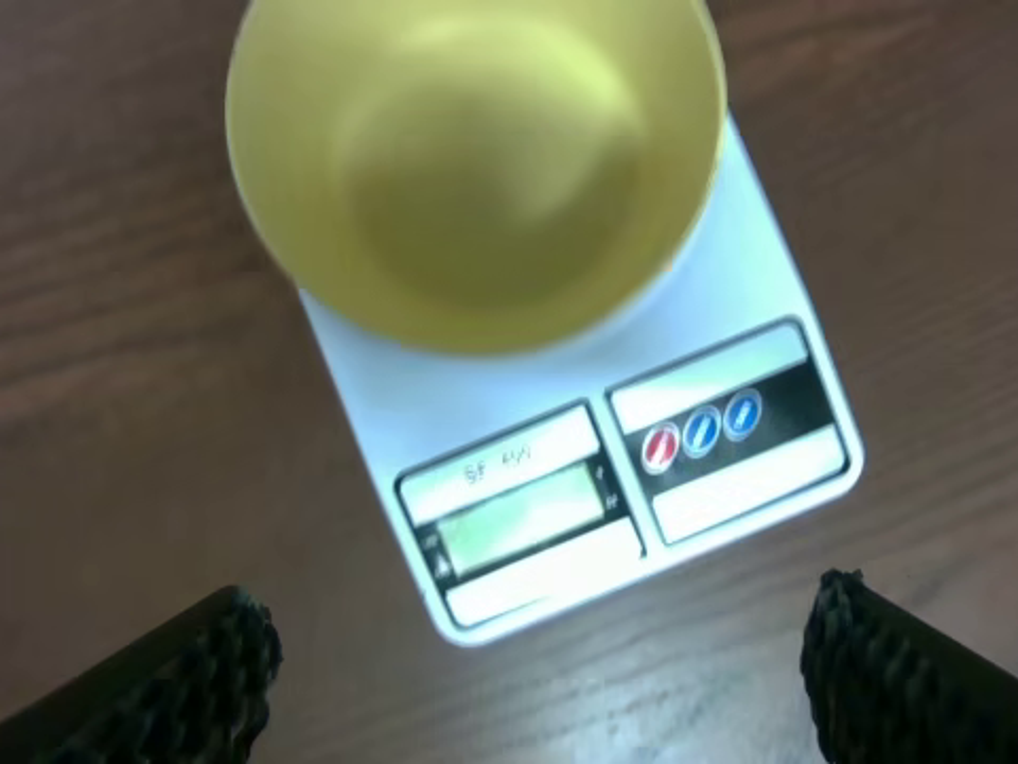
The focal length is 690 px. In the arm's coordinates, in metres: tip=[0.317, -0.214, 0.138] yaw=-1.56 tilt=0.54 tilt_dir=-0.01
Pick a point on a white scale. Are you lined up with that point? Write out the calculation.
White scale: pixel (717, 499)
Going straight down, the gripper lands at: (535, 521)
Offset right in the picture ≈ 0.060 m
Offset up in the picture ≈ 0.007 m
Picture right, in the arm's axes = (cos(yaw), sin(yaw)) = (cos(-1.56), sin(-1.56)) = (0.011, -1.000)
Picture up, in the arm's axes = (-sin(yaw), cos(yaw)) = (1.000, 0.011)
Move = offset right × picture right + offset up × picture up = 0.060 × (0.011, -1.000) + 0.007 × (1.000, 0.011) = (0.008, -0.060) m
New position = tip + move = (0.317, -0.214) + (0.008, -0.060) = (0.325, -0.274) m
Length of the move = √(0.008² + (-0.060)²) = 0.061 m
Lined up (within 0.02 m)? 0.061 ≥ 0.02, so no
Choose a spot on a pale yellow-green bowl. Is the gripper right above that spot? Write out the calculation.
Pale yellow-green bowl: pixel (476, 158)
Going straight down, the gripper lands at: (535, 521)
Offset right in the picture ≈ -0.019 m
Offset up in the picture ≈ 0.112 m
Picture right, in the arm's axes = (cos(yaw), sin(yaw)) = (cos(-1.56), sin(-1.56)) = (0.011, -1.000)
Picture up, in the arm's axes = (-sin(yaw), cos(yaw)) = (1.000, 0.011)
Move = offset right × picture right + offset up × picture up = -0.019 × (0.011, -1.000) + 0.112 × (1.000, 0.011) = (0.112, 0.020) m
New position = tip + move = (0.317, -0.214) + (0.112, 0.020) = (0.429, -0.194) m
Length of the move = √(0.112² + 0.020²) = 0.114 m
Lined up (within 0.02 m)? 0.114 ≥ 0.02, so no
